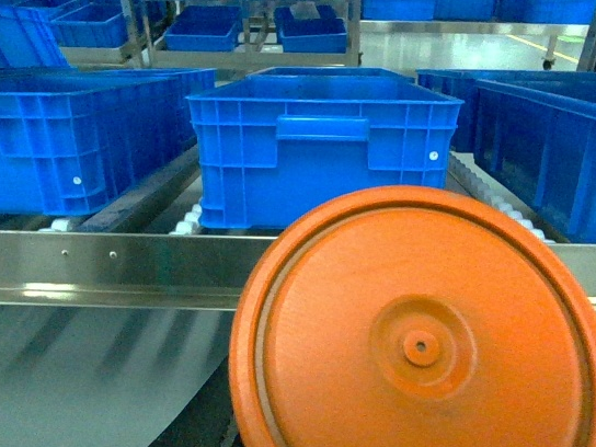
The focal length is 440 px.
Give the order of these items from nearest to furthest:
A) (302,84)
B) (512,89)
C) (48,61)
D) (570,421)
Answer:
(570,421) < (512,89) < (302,84) < (48,61)

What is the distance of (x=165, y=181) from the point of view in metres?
0.70

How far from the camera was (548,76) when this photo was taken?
2.971 feet

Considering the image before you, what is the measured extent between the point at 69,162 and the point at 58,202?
0.06 meters

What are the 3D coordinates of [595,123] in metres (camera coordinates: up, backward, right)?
(0.111, -0.474, 0.329)

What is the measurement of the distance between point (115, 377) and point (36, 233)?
405 mm

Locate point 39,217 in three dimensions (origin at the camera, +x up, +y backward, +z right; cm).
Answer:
(0.9, -67.6, -38.9)

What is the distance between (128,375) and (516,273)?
2.838ft

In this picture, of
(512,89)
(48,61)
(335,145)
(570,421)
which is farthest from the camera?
(48,61)

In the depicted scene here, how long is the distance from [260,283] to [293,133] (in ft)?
1.44

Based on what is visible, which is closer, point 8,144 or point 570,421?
point 570,421

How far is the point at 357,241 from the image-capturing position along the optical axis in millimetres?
69

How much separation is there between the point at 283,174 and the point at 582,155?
354mm

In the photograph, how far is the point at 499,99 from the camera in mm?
762

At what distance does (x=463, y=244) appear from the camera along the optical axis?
0.224ft

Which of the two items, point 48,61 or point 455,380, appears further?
point 48,61

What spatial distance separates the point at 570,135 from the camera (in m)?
0.53

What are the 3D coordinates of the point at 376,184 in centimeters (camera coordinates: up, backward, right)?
(4.6, -52.7, 9.4)

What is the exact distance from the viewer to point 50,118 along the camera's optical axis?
545mm

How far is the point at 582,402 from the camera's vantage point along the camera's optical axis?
65mm

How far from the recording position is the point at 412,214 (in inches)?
2.71

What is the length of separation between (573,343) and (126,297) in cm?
54.1
